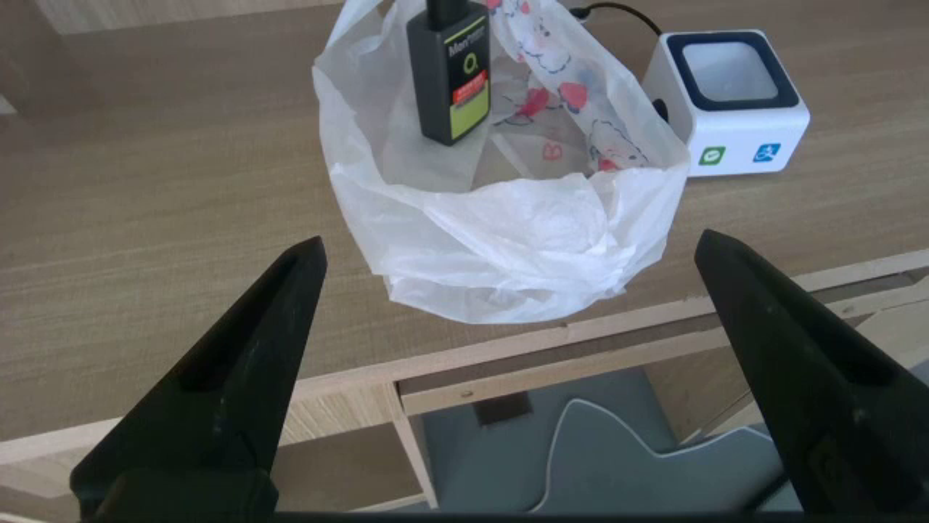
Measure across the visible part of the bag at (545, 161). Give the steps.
Real size ≈ 21.3 cm
Edge pixels: (327, 161), (688, 161)
Apparent size = 688 − 327 = 361 px
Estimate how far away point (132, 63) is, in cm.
47.9
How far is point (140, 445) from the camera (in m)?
0.07
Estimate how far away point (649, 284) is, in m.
0.33
